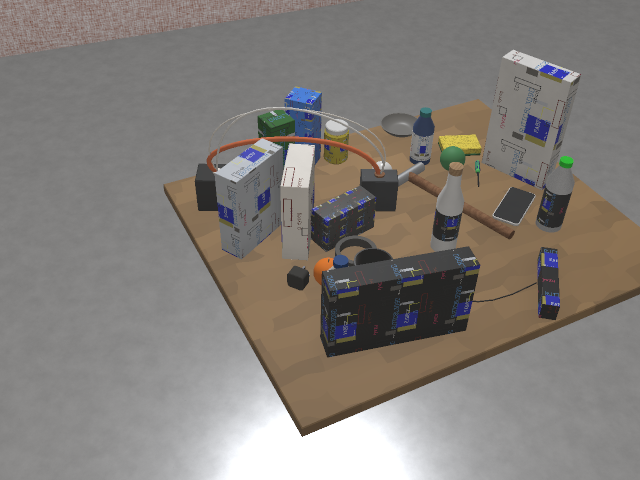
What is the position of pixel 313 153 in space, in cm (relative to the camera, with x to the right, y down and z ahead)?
(-1.5, -19.4, 165.9)

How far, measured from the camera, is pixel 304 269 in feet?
5.32

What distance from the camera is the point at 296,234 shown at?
1.65 meters

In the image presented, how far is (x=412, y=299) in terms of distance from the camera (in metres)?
1.44

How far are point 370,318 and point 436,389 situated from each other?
1040mm

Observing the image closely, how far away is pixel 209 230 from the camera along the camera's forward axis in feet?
5.83

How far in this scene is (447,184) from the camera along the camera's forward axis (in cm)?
162.1

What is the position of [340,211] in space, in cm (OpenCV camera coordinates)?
(4.7, -6.5, 169.0)

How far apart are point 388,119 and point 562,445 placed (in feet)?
3.65

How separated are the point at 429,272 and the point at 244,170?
46.3 centimetres

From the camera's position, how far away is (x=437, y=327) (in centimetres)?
151.6

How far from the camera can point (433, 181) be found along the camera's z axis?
1.94m

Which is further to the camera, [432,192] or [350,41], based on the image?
[350,41]

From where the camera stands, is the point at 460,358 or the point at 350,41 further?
the point at 350,41

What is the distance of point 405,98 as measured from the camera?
374.5cm

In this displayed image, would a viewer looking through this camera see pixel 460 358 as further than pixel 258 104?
No

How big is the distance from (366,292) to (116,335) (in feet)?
4.62
